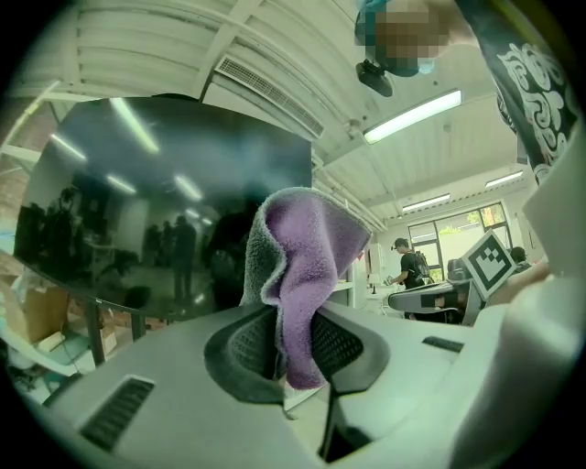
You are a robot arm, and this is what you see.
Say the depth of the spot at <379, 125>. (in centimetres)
About 115.3 cm from the camera.
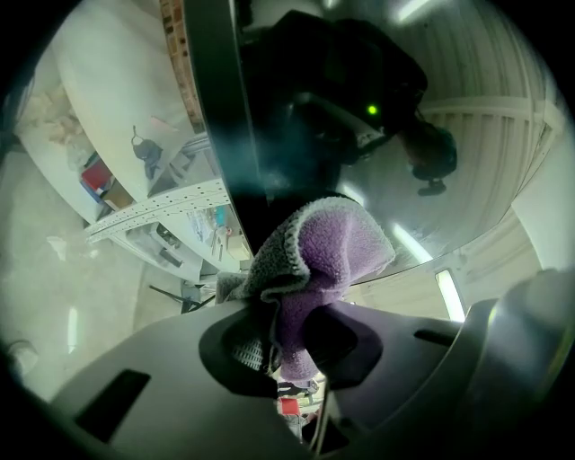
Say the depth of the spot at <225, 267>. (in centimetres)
About 104.9 cm from the camera.
